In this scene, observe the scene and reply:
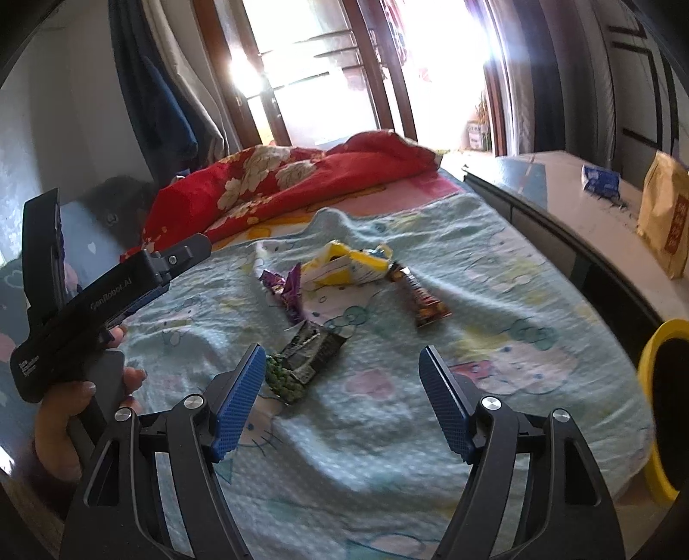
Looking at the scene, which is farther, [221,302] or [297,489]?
[221,302]

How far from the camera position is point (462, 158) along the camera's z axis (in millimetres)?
2268

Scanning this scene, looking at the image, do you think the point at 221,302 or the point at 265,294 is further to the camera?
the point at 221,302

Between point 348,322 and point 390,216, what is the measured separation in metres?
0.186

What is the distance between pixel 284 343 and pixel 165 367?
17.3 cm

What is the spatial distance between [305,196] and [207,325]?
318 millimetres

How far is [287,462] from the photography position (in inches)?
6.17

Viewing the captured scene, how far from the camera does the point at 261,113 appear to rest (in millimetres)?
1314

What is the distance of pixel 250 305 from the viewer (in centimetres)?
30.9

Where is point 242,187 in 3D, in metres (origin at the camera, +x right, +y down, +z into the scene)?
(-0.254, -0.242, 0.605)

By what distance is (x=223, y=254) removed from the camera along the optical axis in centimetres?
45.2

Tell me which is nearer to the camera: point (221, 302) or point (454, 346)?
point (454, 346)

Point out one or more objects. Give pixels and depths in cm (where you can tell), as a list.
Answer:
- twisted purple foil wrapper (288,287): 27.5 cm
- red floral quilt (284,180): 58.0 cm
- crushed yellow-and-white packet (349,266): 27.9 cm
- light-blue cartoon-print blanket (430,430): 15.1 cm
- tan paper bag (665,223)
- slim brown snack-bar wrapper (423,299): 22.3 cm

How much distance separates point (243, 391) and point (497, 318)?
20.2 centimetres

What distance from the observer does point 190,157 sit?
3.269ft

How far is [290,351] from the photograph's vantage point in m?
0.213

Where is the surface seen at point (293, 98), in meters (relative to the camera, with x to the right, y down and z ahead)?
(-0.299, -1.113, 1.288)

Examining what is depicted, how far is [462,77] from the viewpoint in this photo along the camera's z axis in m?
1.703
